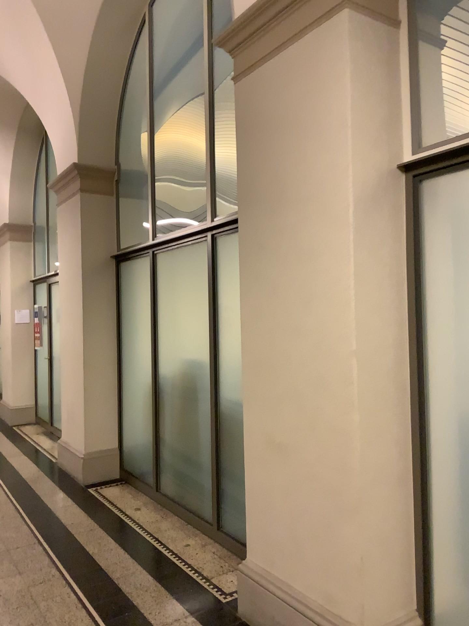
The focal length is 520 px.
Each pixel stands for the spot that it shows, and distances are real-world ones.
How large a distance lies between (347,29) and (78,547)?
345 centimetres

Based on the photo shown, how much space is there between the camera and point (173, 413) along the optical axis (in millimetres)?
4258

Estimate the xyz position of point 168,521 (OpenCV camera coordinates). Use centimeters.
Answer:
(-49, 162, 393)

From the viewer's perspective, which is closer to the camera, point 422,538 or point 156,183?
point 422,538

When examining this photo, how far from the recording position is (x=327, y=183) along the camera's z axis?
2195 mm

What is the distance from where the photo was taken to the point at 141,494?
454 centimetres

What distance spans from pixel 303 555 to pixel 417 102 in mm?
2067

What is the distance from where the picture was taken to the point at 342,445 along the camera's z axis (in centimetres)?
216

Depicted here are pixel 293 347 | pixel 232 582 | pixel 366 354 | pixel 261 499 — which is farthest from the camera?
pixel 232 582

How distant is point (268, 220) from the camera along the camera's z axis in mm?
2541

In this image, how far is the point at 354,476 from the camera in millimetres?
2074

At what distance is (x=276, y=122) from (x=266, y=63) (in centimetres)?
32

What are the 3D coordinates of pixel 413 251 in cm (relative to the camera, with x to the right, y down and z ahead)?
(78, -24, 226)

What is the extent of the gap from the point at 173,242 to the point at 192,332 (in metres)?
0.77

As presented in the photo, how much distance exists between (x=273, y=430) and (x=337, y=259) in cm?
90

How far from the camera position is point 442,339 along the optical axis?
225 cm

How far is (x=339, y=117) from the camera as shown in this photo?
7.05ft

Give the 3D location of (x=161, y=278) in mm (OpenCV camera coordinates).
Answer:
(-609, -230, 4383)

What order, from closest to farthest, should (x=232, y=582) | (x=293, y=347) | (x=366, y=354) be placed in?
(x=366, y=354) < (x=293, y=347) < (x=232, y=582)

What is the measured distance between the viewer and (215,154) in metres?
3.64

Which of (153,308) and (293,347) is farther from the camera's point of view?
(153,308)

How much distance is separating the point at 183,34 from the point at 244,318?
101 inches

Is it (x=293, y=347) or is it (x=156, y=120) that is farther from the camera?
(x=156, y=120)
